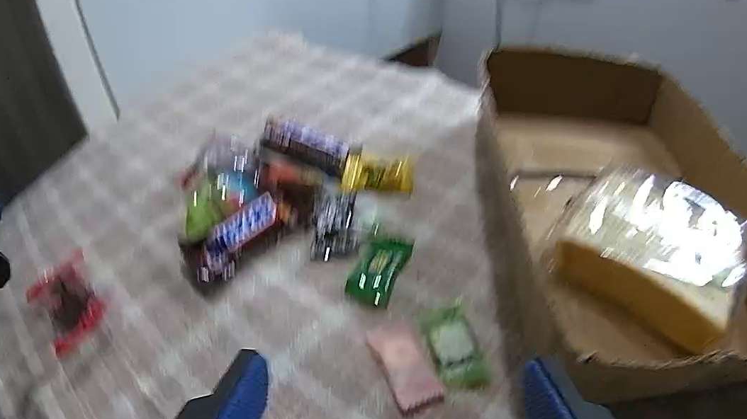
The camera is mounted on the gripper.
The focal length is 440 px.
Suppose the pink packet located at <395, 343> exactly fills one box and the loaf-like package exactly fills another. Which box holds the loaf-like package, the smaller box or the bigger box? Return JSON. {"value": "the bigger box"}
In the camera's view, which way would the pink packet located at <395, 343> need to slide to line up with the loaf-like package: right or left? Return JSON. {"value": "right"}
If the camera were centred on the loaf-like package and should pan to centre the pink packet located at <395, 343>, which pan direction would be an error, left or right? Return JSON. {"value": "right"}
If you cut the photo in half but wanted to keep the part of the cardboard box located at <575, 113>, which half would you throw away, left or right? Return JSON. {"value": "left"}
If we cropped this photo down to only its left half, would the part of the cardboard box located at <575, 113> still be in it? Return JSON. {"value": "no"}
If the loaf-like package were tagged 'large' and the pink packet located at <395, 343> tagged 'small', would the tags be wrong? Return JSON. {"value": "no"}
